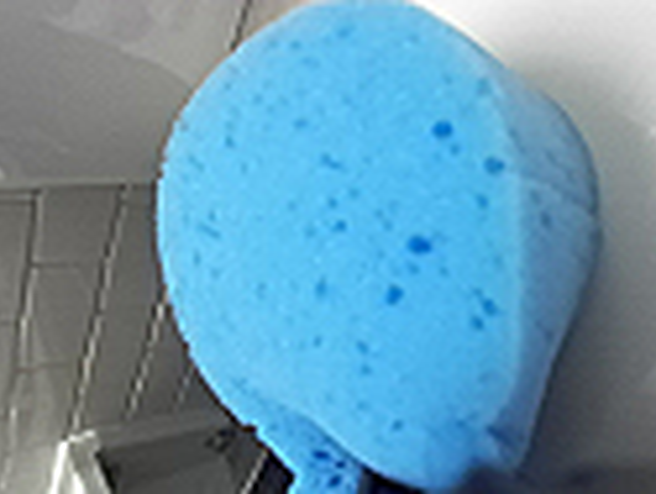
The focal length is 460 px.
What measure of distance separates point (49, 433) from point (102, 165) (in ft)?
1.795

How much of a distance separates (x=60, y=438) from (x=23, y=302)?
0.902ft

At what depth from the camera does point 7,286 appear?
20.05 inches

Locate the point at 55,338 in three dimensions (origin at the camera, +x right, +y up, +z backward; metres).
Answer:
(-0.343, -0.116, -0.583)

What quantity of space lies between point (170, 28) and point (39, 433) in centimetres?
64.1

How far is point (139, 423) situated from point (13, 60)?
2.197 ft

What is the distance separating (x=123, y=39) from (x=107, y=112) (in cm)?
4.5

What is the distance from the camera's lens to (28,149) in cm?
27.1

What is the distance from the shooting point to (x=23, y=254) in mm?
500

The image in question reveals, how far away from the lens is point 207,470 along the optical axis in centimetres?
89.2

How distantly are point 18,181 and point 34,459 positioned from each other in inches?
22.89

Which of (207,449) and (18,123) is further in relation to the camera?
(207,449)

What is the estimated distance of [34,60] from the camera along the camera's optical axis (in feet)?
0.773

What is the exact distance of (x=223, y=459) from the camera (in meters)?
0.909

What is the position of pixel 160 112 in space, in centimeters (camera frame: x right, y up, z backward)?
(-10.5, 8.4, -28.9)

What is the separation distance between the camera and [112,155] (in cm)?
30.0

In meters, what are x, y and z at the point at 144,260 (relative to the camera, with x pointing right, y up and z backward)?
(-0.234, -0.017, -0.589)

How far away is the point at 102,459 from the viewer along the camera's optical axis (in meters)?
0.712

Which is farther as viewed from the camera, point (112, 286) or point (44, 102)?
point (112, 286)

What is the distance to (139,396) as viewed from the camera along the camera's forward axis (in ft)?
2.386

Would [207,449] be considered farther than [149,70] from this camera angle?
Yes

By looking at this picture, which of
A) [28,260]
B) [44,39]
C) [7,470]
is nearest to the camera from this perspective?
[44,39]

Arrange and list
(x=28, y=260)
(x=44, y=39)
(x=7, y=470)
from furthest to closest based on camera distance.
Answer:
(x=7, y=470) > (x=28, y=260) > (x=44, y=39)
